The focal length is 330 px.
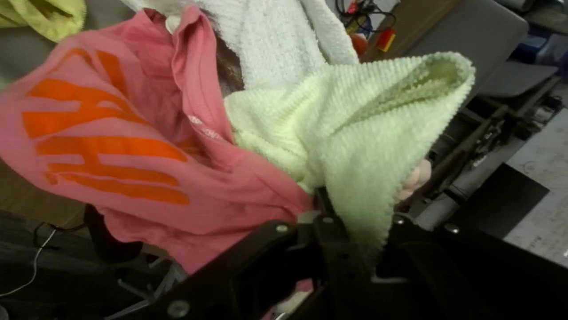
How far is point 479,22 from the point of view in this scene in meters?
1.129

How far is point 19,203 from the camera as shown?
773 millimetres

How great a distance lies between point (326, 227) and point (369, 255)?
0.022m

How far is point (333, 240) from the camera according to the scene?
110mm

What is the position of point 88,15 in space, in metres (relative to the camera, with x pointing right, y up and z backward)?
(-0.242, 0.180, -0.401)

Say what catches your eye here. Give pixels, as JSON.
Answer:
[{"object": "pink cloth", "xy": [110, 147]}]

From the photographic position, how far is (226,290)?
89 mm

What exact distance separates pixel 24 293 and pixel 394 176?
2513 mm

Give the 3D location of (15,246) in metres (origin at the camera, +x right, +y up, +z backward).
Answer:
(-1.416, -0.443, -1.713)

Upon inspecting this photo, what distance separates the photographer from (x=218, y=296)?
0.088m

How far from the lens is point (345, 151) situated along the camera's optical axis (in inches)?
5.33

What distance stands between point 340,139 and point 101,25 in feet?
1.353

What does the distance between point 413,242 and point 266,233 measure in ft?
0.163

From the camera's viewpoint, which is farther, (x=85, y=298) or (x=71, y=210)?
(x=85, y=298)

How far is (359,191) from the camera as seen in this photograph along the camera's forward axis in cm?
12.8

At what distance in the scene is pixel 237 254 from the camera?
0.105 meters

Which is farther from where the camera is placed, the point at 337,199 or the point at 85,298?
the point at 85,298

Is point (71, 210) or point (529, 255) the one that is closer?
point (529, 255)
